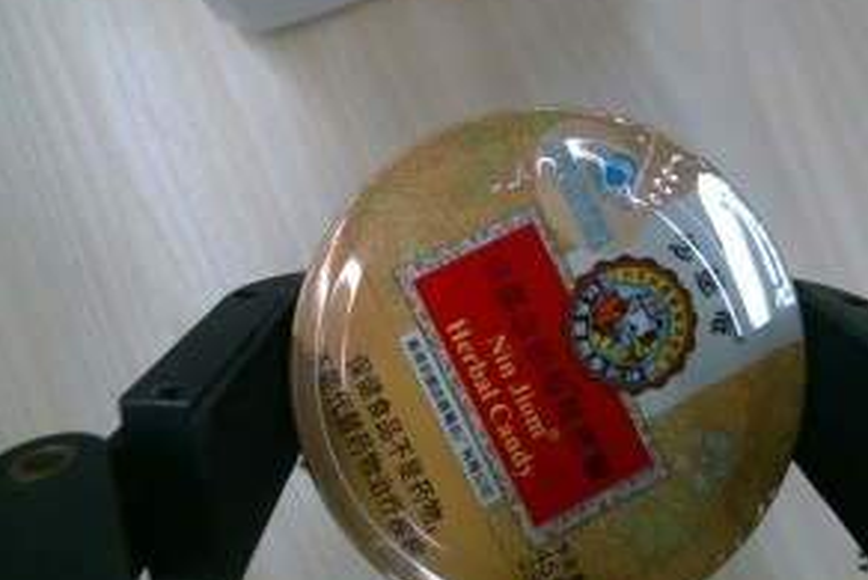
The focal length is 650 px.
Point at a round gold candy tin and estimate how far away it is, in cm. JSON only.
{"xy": [548, 358], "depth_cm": 8.0}
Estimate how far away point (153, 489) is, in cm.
6.6
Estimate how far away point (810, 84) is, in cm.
20.3
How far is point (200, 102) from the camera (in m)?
0.188
